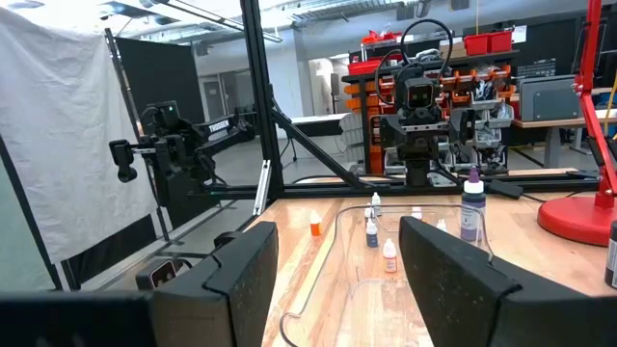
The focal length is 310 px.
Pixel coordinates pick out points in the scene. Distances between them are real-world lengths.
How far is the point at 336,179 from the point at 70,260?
1.980 metres

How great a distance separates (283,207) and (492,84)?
195.3cm

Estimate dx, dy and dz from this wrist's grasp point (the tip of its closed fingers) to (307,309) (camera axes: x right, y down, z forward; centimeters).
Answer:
(-1.5, 15.4, 28.4)

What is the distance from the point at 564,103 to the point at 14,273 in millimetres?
3351

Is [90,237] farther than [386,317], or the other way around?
[90,237]

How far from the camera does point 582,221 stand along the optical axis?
0.473m

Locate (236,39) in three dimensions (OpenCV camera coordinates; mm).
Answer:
(-1110, -2024, 4632)

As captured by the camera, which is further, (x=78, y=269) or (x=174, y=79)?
(x=174, y=79)

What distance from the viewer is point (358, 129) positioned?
2.936m

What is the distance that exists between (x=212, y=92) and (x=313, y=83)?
1.558m

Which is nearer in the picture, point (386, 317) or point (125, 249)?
point (386, 317)

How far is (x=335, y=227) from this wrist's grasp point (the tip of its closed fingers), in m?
0.518

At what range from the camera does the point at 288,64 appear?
4723 mm

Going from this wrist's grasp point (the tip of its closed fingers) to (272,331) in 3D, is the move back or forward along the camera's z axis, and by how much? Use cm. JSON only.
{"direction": "forward", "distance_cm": 25.5}

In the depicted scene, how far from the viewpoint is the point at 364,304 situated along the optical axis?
38.7 centimetres

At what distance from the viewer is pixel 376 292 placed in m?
0.407

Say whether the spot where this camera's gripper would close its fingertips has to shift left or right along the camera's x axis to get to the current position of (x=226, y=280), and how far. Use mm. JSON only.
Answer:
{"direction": "left", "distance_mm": 27}

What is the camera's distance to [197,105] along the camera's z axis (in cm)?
329.8

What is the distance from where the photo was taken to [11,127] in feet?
5.358

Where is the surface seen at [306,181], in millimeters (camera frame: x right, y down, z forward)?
(-14, 23, 928)

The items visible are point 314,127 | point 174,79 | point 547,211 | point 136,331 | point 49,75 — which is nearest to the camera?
point 136,331

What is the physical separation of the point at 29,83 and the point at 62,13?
0.909 metres

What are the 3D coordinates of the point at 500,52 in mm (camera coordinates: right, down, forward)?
(1242, -792, 2004)

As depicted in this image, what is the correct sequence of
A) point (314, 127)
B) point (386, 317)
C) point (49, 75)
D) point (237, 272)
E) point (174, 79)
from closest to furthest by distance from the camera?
point (237, 272), point (386, 317), point (49, 75), point (174, 79), point (314, 127)

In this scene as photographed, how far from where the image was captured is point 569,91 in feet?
6.289

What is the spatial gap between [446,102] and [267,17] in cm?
335.7

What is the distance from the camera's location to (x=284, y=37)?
465.3cm
